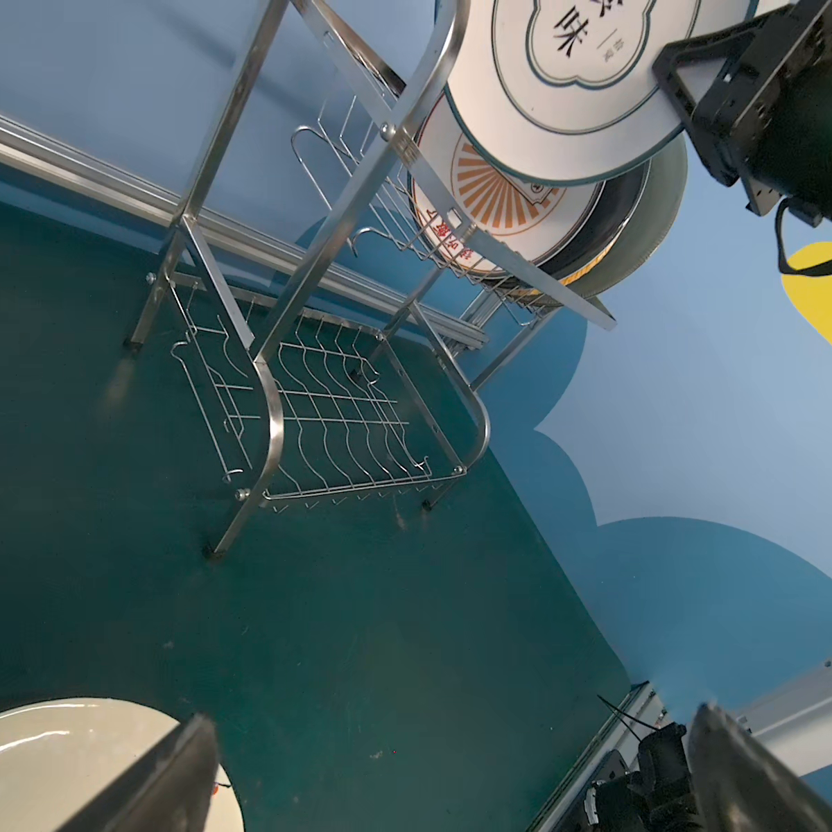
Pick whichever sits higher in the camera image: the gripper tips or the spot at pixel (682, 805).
In the camera image, the gripper tips appear higher than the spot at pixel (682, 805).
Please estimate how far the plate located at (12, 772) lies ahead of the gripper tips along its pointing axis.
Roughly 3.5 in ahead of the tips.
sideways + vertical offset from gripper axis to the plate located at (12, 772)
The gripper should go 9.0 in to the left and 6.2 in down.
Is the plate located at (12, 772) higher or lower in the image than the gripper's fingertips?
In the image, the plate located at (12, 772) appears lower than the gripper's fingertips.
